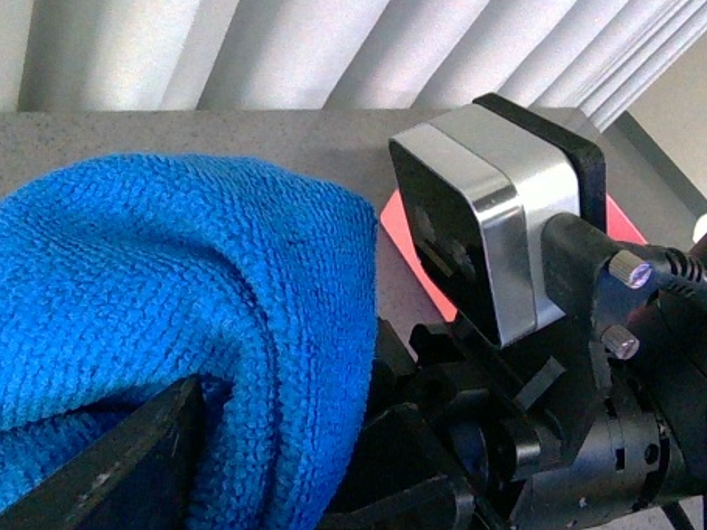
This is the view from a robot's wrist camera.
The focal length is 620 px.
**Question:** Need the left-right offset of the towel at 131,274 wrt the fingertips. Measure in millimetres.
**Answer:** Maybe 50 millimetres left.

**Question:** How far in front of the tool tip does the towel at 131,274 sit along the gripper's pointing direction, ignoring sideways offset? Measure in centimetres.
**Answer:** I'd say 0.8 centimetres.

